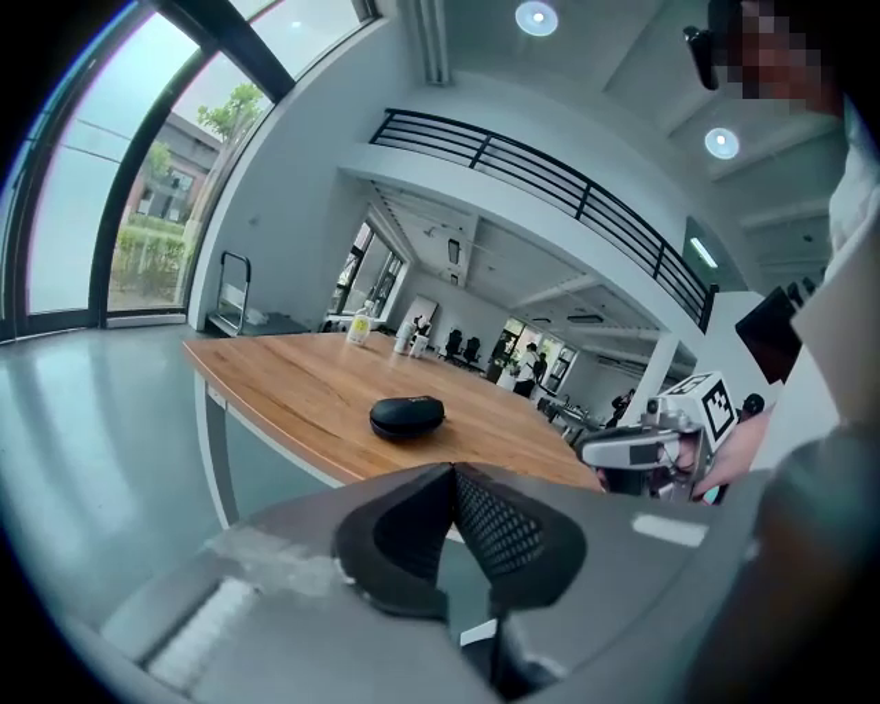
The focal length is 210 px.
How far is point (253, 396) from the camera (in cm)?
23.8
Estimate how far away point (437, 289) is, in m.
5.50
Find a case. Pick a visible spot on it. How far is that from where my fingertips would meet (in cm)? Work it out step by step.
Where the fingertips would meet: pixel (460, 453), depth: about 11.0 cm
Case: pixel (406, 414), depth: about 32.2 cm
Forward = object depth - fingertip depth = 32.2 - 11.0 = 21.2 cm
Right of the fingertips: about -7.1 cm
Down from the fingertips: about 3.6 cm
Straight-line distance = sqrt(forward^2 + right^2 + down^2) = sqrt(21.2^2 + (-7.1)^2 + 3.6^2) = 22.6 cm
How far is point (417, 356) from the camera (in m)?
0.92
